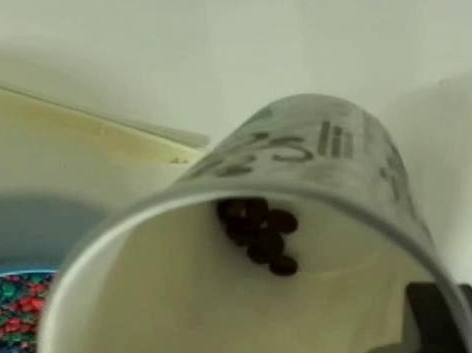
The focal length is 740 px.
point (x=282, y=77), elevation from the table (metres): 0.000
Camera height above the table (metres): 0.413
